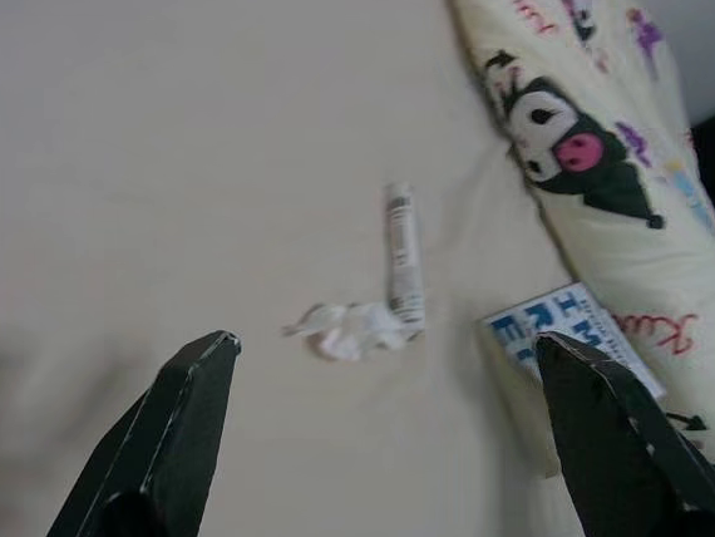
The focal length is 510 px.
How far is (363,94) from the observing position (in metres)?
0.49

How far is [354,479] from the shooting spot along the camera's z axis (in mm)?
347

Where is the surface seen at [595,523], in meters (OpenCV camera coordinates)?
(0.040, 0.043, 0.086)

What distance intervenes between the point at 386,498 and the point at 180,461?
0.32 m

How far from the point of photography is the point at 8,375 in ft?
0.82

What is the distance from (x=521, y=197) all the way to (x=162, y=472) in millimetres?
580

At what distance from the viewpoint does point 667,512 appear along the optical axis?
68 millimetres

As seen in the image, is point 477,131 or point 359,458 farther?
point 477,131

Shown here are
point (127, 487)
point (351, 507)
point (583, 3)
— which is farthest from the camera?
point (583, 3)

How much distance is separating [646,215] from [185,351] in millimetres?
581

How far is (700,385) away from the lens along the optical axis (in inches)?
21.77

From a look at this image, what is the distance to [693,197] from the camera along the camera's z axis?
817mm

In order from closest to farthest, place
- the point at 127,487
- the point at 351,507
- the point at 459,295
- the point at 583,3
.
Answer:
the point at 127,487 → the point at 351,507 → the point at 459,295 → the point at 583,3

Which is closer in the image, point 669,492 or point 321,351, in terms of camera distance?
point 669,492

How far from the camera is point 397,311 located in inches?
16.27

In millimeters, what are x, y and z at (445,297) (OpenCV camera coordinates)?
(80, 26, 459)

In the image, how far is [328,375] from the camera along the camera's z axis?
36.2cm

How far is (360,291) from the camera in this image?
1.331 ft

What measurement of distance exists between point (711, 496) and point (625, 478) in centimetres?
1.3

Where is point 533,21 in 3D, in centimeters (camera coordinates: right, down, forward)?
(22.9, -32.0, 65.5)

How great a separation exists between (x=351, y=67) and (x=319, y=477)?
0.37 metres

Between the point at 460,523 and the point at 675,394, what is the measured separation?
0.33 m

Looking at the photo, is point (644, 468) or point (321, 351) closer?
point (644, 468)
